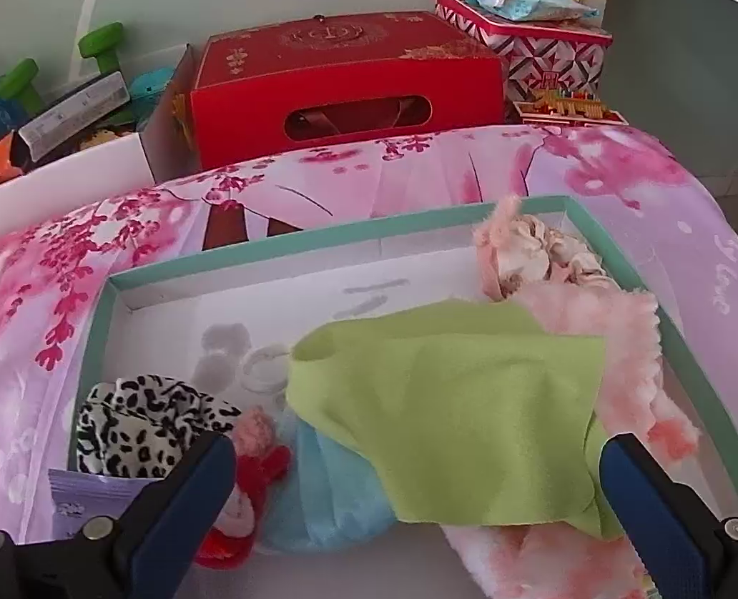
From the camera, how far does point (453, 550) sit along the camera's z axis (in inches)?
6.04

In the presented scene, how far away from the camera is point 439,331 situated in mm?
138

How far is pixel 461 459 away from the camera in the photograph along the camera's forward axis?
4.53 inches

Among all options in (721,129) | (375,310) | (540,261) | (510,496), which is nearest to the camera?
(510,496)

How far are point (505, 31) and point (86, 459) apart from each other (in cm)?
55.7

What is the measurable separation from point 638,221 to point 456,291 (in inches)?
6.38

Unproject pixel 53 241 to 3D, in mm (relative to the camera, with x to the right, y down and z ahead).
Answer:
(-271, -49, 303)

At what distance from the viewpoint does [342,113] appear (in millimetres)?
419

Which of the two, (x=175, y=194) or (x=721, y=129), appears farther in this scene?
(x=721, y=129)

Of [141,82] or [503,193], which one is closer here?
[503,193]

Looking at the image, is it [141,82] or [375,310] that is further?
[141,82]

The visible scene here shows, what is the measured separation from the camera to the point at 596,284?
0.203m

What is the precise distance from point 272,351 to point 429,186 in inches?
6.51

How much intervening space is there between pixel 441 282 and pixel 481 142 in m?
0.167

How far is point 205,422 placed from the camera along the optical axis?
0.163 metres

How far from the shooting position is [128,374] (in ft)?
0.722

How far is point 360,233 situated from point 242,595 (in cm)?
19.5

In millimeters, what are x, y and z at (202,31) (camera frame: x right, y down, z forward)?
(-257, -393, 531)

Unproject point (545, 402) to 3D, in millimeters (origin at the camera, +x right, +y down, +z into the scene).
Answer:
(49, 29, 115)

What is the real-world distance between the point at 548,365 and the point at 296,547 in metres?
0.102

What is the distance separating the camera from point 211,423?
6.44 inches

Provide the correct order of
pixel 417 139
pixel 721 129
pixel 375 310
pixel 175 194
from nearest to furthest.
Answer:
pixel 375 310 < pixel 175 194 < pixel 417 139 < pixel 721 129

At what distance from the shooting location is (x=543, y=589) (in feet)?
0.327
